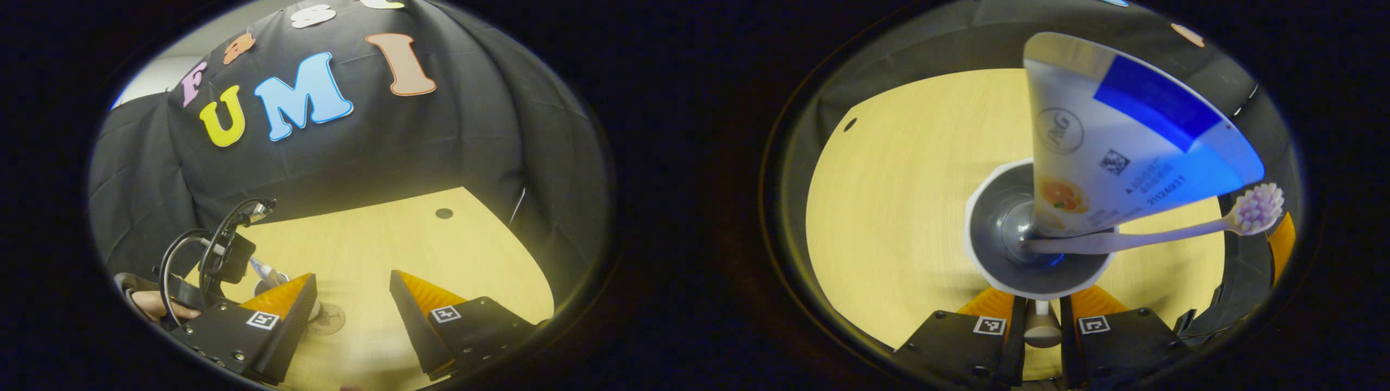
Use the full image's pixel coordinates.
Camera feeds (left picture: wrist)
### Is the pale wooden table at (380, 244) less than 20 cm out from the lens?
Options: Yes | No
No

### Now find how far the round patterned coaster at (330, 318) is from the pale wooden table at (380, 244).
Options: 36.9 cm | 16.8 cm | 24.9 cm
24.9 cm

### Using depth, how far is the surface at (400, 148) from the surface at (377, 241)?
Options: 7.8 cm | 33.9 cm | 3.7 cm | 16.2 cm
33.9 cm

